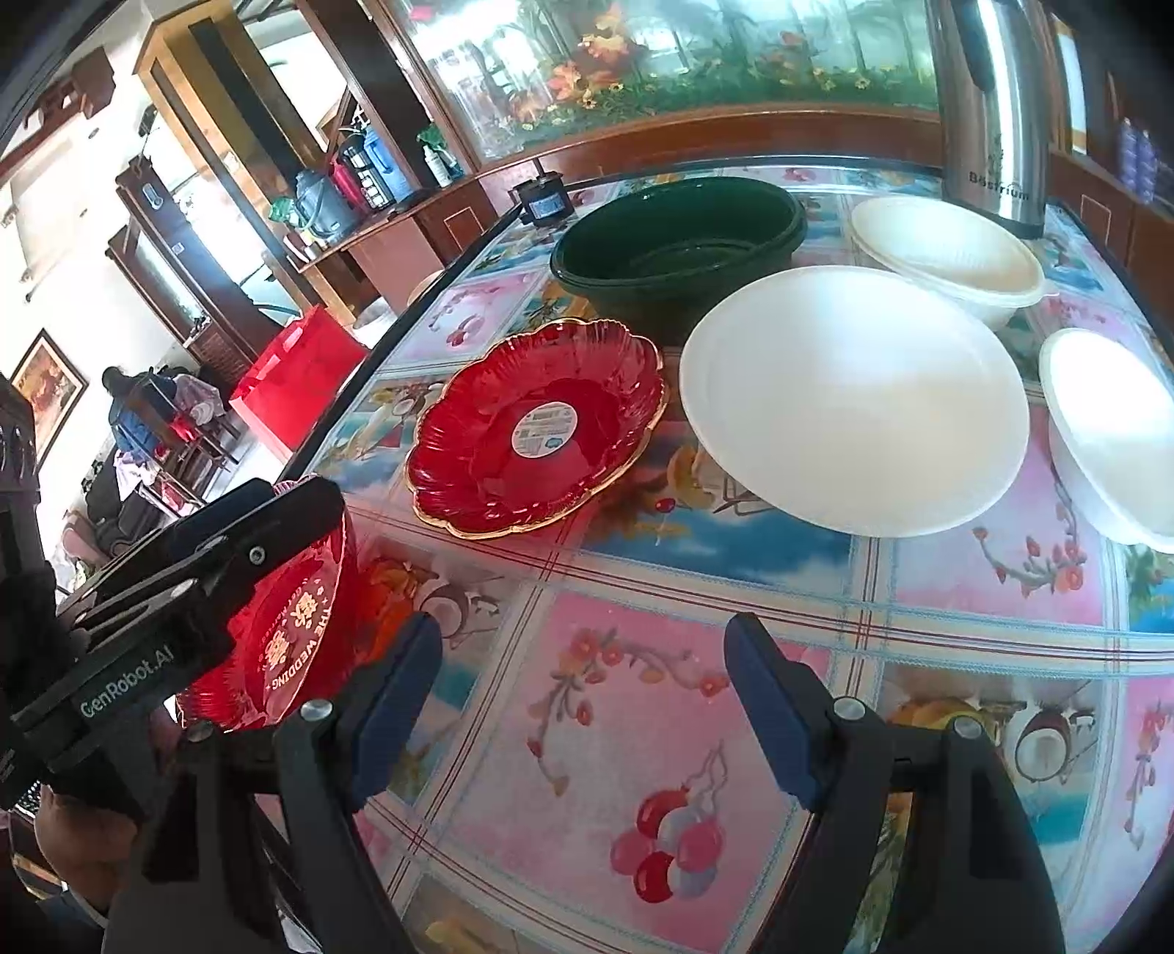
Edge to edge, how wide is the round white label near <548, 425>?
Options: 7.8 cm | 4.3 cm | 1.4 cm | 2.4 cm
4.3 cm
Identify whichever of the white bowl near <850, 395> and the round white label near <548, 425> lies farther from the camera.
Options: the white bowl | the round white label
the round white label
